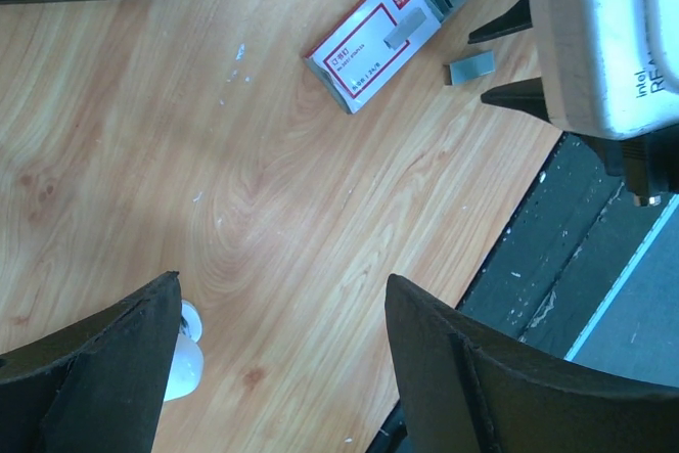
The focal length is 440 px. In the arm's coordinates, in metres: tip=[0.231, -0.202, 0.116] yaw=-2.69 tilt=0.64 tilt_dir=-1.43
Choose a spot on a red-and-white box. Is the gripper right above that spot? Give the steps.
Red-and-white box: pixel (391, 23)
Going straight down, the gripper lands at: (239, 208)
Gap right in the picture: about 0.079 m
Gap up in the picture: about 0.099 m
Picture right, in the arm's axes = (cos(yaw), sin(yaw)) = (cos(-2.69), sin(-2.69)) = (-0.900, -0.436)
Picture up, in the arm's axes = (-sin(yaw), cos(yaw)) = (0.436, -0.900)
Move = gap right * picture right + gap up * picture up = 0.079 * (-0.900, -0.436) + 0.099 * (0.436, -0.900) = (-0.028, -0.124) m
Target = tip + move = (0.231, -0.202) + (-0.028, -0.124) = (0.203, -0.326) m
Length of the move = sqrt((-0.028)^2 + (-0.124)^2) = 0.127 m
Lined up (within 0.02 m)? 0.127 >= 0.02, so no
